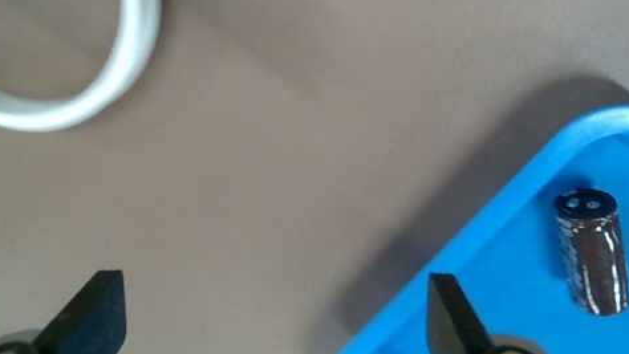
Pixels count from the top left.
Q1. Which vertical rule-of-thirds line is the dark cylindrical capacitor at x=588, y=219 farther from: left or right?
A1. left

Q2. Were the photo reflected across its horizontal midline, where would the dark cylindrical capacitor end up, left or right?
A2. right

